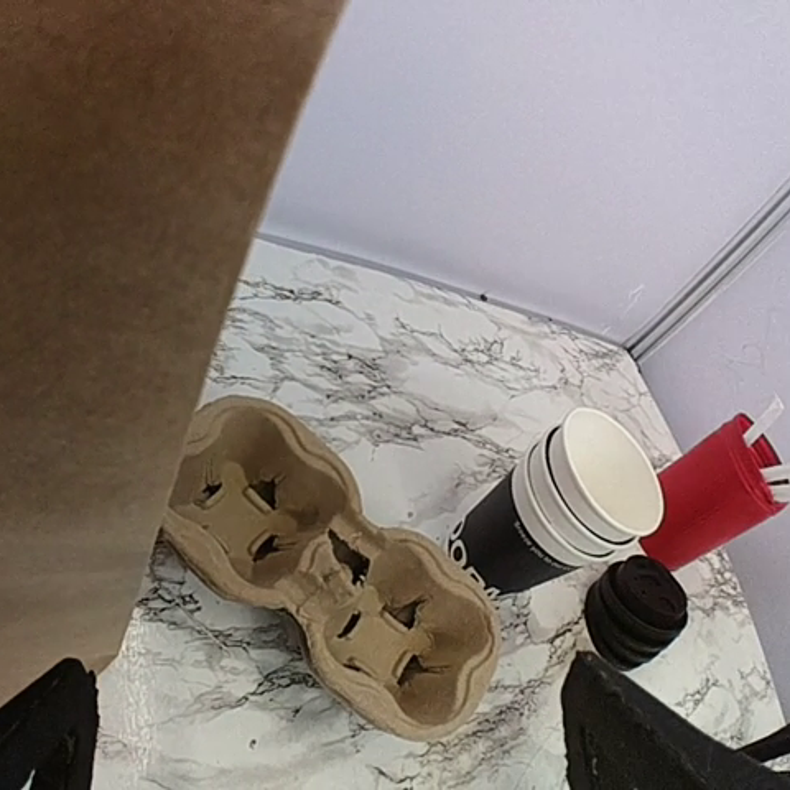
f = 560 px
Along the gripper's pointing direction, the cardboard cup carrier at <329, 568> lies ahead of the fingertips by 149 millimeters.
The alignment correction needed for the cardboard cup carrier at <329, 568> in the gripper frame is 2 millimeters right and 99 millimeters down.
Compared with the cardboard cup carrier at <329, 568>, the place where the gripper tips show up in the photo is lower.
